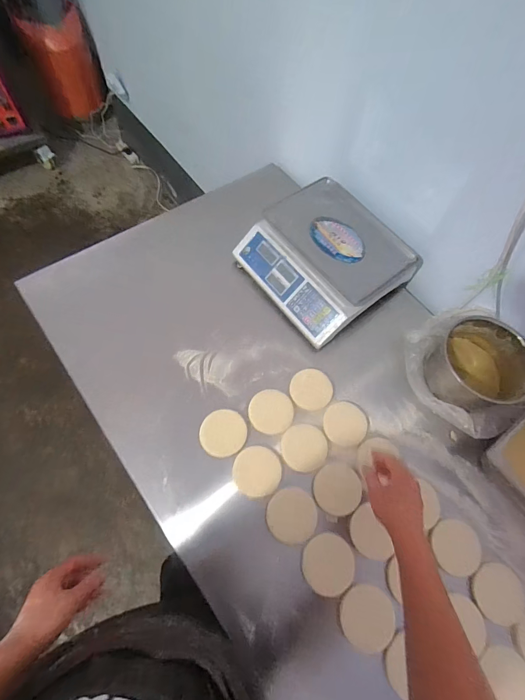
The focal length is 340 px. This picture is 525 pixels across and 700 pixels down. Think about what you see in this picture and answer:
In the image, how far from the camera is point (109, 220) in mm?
2001

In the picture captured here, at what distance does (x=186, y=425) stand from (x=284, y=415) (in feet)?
0.69

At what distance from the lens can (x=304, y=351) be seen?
32.40 inches

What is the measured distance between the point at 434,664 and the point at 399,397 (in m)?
0.47

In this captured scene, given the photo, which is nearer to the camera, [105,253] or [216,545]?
[216,545]

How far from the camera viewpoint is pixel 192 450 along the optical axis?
2.319 feet

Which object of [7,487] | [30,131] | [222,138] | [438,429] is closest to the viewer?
[438,429]

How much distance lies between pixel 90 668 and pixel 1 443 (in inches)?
56.67

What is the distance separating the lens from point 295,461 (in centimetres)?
69.7

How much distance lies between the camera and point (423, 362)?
2.628 ft

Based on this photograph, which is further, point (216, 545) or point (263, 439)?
point (263, 439)

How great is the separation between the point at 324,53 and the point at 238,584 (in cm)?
177.6

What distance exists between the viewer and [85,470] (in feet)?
4.79

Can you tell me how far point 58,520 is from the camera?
1.37 metres

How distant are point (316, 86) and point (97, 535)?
2.01 meters

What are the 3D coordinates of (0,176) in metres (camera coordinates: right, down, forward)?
(-1.508, -0.996, 1.982)

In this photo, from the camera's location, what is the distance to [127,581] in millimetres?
1254

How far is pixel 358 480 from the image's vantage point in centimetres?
69.3

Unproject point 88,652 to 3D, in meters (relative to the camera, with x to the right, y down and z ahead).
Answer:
(-0.204, 0.354, 0.404)

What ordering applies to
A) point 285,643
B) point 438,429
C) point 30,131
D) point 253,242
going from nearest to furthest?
point 285,643, point 438,429, point 253,242, point 30,131

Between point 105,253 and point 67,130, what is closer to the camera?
point 105,253

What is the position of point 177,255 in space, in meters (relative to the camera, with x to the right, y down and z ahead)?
(-0.246, -0.273, 0.997)

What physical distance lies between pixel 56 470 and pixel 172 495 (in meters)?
1.07
